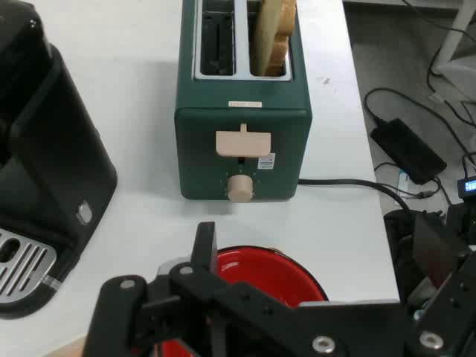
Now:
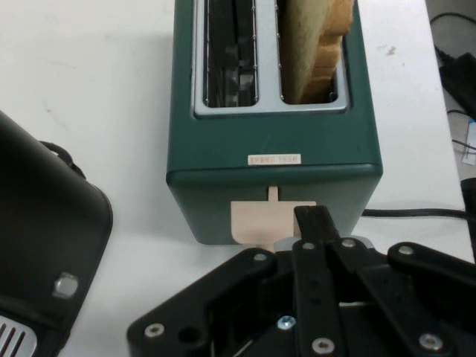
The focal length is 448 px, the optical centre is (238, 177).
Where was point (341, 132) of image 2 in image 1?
[287, 92]
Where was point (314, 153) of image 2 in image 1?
[270, 102]
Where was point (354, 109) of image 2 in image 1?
[295, 80]
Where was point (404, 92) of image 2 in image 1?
[335, 107]
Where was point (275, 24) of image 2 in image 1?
[247, 33]
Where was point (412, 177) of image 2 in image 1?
[340, 161]
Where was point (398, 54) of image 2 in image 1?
[331, 83]
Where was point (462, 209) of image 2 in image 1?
[375, 182]
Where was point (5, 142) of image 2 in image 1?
[69, 85]
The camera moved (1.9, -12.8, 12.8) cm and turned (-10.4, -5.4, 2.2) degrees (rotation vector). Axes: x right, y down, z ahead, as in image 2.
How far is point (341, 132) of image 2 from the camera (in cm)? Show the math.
Match in image 1: (287, 92)
Lens distortion: small
Without the rotation = (287, 92) rotated by (10.4, 5.4, -2.2) degrees = (329, -1)
Shift in y = -1 - 132 = -133 px
Pixels from centre = -1 - 177 = -178 px
Depth = (focal length × move down - pixels from centre × move ahead) / shift = (448 × (-12.8) - (-178) × 12.8) / (-133) = (-5734.4 - (-2278.4)) / (-133) = -3456 / (-133) = 26.0 cm
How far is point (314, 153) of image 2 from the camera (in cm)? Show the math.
Match in image 1: (270, 102)
Lens distortion: small
Without the rotation = (270, 102) rotated by (10.4, 5.4, -2.2) degrees = (311, 11)
Shift in y = 11 - 153 = -142 px
Pixels from centre = 11 - 177 = -166 px
Depth = (focal length × move down - pixels from centre × move ahead) / shift = (448 × (-12.8) - (-166) × 12.8) / (-142) = (-5734.4 - (-2124.8)) / (-142) = -3609.6 / (-142) = 25.4 cm
